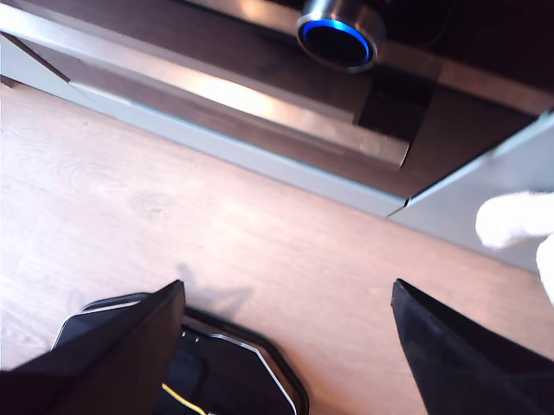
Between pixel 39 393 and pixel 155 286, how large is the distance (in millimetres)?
798

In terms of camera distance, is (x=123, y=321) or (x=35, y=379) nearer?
(x=35, y=379)

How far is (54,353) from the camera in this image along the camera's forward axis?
85 millimetres

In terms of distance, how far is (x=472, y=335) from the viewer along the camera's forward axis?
9.2cm

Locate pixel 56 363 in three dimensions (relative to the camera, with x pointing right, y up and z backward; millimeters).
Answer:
(-46, -32, -80)

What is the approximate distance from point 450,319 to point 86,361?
8.5cm

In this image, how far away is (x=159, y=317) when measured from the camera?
0.355 feet

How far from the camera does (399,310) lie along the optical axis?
0.406 feet

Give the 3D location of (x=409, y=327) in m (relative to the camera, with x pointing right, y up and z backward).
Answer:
(0.037, -0.035, -0.117)

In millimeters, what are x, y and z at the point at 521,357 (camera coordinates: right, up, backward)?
(50, -32, -83)

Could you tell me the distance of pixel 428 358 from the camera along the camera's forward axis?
106mm

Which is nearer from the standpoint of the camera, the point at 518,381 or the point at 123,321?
the point at 518,381

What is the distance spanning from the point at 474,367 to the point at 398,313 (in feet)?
0.128

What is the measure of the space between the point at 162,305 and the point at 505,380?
84 mm

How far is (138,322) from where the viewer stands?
9.8 centimetres

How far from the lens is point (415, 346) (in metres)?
0.113

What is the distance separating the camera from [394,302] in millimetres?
130

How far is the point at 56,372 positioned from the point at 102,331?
0.019 meters

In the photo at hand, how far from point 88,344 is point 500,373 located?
8.6 cm

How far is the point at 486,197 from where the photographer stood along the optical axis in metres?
0.399
